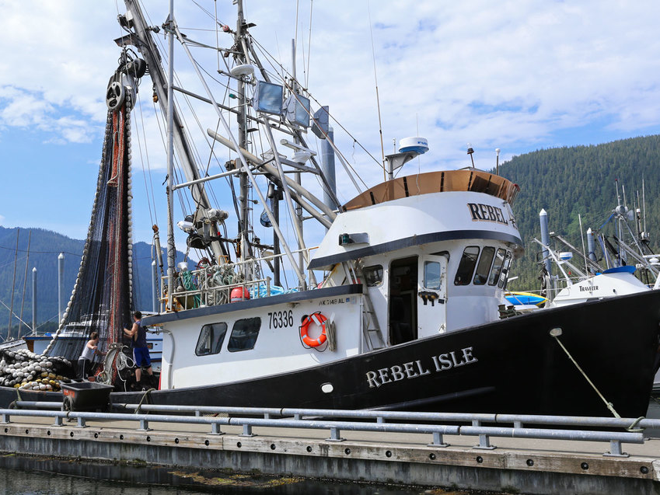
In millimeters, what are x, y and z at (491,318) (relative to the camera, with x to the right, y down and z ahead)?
(2715, 1203, 10461)

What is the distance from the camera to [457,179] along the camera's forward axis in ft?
33.1

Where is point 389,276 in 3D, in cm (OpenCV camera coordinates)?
(98, 48, 1024)

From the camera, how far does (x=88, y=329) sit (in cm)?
1454

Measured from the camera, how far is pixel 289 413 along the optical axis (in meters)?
9.02

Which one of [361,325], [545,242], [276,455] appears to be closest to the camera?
[276,455]

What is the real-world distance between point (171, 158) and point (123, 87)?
141 inches

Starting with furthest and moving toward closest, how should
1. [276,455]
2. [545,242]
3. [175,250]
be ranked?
[545,242], [175,250], [276,455]

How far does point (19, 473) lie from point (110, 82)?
10.1 meters

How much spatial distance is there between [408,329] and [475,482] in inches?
147

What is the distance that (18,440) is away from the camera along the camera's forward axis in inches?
424

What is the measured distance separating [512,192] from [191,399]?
6.87 meters

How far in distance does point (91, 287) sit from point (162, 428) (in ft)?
19.1

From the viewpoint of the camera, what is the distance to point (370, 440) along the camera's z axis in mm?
8315

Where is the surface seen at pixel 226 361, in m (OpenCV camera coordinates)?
(-1.94, 2.14, 11.47)

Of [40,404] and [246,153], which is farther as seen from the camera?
[246,153]

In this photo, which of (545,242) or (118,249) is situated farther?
(545,242)

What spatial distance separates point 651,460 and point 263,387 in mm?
5832

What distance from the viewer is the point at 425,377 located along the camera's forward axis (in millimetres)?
9106

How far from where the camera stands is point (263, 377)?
405 inches

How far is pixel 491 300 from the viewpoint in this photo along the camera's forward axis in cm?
1054

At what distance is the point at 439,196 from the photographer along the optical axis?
986 cm
